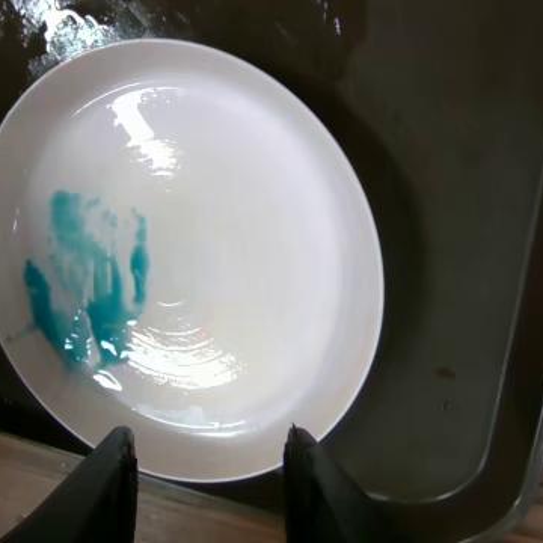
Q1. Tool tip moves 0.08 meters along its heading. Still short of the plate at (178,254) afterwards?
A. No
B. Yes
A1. B.

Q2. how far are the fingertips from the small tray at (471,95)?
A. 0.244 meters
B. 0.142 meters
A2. B.

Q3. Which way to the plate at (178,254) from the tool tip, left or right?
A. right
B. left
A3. B.

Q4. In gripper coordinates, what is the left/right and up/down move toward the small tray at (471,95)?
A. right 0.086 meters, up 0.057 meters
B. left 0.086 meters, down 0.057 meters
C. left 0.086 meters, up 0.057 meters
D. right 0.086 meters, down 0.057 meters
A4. A.

